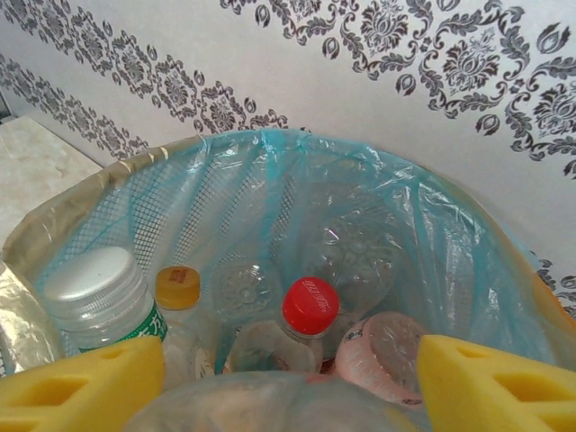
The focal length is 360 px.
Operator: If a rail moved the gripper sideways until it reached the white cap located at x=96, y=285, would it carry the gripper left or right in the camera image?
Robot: left
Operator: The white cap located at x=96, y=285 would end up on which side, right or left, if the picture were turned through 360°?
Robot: left
